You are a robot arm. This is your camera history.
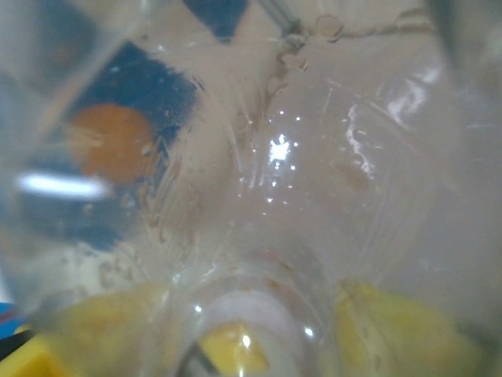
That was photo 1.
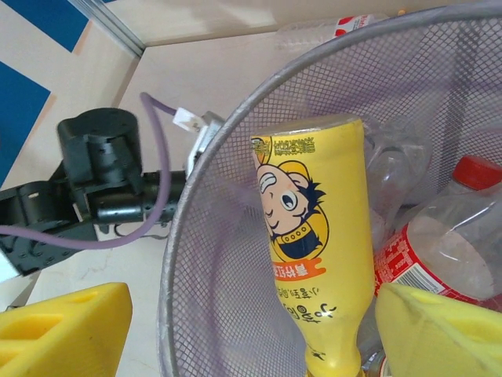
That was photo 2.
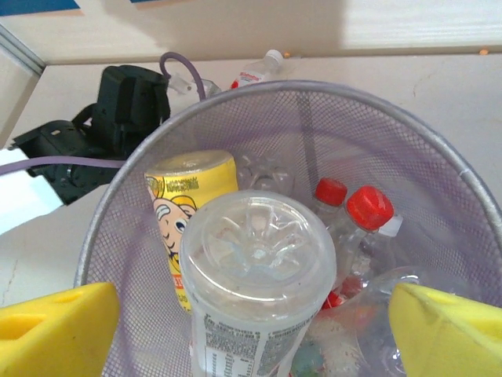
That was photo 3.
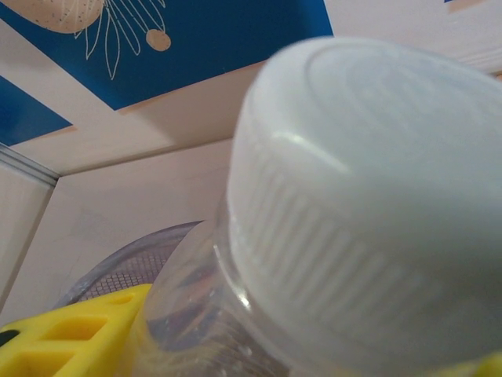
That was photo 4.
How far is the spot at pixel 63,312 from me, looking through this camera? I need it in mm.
about 72 mm

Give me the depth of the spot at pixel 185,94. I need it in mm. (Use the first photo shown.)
about 596 mm

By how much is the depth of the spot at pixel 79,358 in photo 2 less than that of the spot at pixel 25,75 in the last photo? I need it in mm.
456 mm

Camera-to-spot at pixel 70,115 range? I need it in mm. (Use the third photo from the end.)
about 756 mm

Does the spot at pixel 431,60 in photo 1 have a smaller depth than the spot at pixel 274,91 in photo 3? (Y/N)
N

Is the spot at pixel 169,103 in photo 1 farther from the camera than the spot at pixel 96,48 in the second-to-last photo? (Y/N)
N

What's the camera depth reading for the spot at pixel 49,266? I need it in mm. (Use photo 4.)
about 674 mm

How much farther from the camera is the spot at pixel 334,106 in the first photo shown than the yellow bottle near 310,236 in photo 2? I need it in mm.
351 mm

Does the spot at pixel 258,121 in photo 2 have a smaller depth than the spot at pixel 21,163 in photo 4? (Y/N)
Y

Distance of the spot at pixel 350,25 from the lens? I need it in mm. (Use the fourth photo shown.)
about 383 mm

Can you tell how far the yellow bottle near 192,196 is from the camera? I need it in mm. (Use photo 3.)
about 206 mm

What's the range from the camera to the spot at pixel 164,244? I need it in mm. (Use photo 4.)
about 166 mm

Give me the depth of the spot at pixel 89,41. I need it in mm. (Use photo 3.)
about 699 mm

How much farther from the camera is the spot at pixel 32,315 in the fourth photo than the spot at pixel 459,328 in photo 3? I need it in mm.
563 mm

